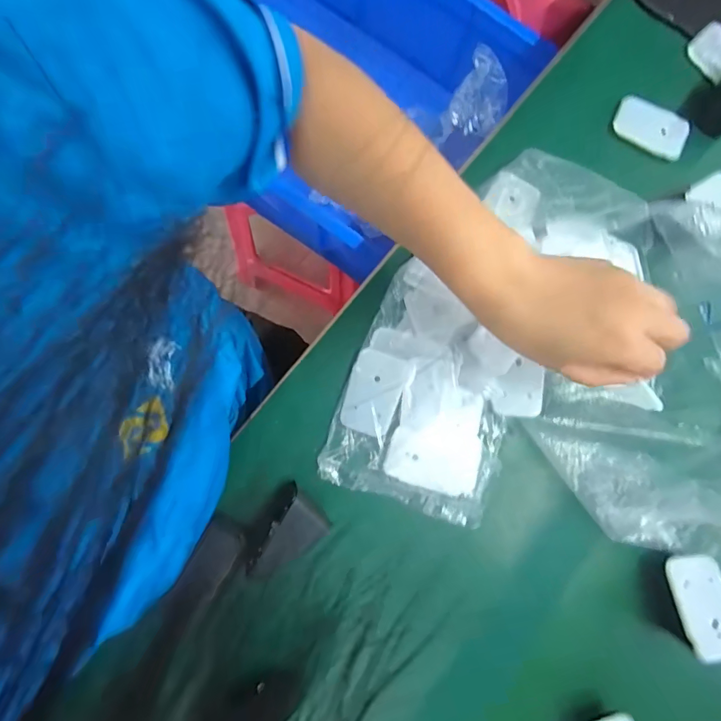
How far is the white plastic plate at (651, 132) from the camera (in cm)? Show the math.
Endpoints: (614, 113), (685, 144)
Actual span: about 7.5 cm
Span in the image = sqrt((685 - 614)^2 + (144 - 113)^2) = 77 px
Focal length: about 400 px
Depth = focal length * actual span / span in the image = 400 * 7.5 / 77 = 39.0 cm
